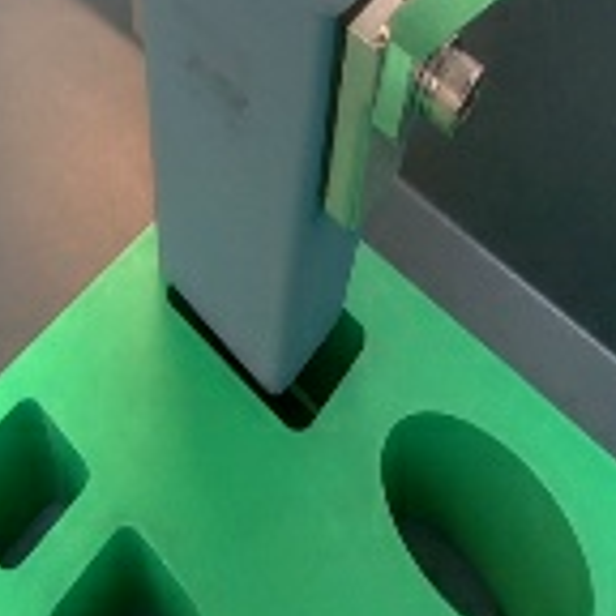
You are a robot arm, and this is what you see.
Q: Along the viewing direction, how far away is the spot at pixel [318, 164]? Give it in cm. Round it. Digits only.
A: 13
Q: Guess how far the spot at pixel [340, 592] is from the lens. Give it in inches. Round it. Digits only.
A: 6
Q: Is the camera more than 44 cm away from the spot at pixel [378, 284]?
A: No.
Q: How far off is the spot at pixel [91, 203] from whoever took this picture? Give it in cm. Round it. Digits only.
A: 27
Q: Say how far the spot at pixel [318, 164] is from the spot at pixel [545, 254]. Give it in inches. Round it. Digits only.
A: 7
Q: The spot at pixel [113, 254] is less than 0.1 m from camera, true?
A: No.
